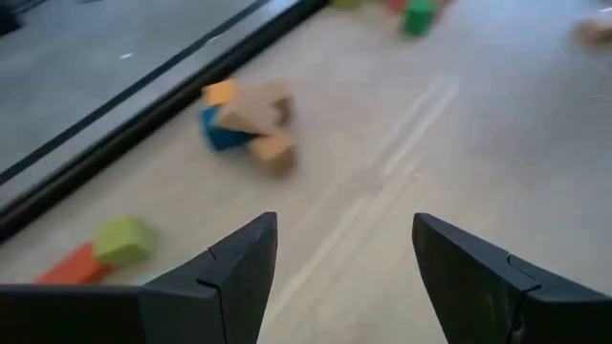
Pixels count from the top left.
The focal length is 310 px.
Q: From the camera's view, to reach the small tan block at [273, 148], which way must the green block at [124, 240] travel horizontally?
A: right
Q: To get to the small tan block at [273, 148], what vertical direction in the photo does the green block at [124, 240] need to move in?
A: up
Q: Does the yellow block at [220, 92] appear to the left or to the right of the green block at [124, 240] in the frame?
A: right
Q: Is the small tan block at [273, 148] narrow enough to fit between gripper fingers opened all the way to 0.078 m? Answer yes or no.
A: yes
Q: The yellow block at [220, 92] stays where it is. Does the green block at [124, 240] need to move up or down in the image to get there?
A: up
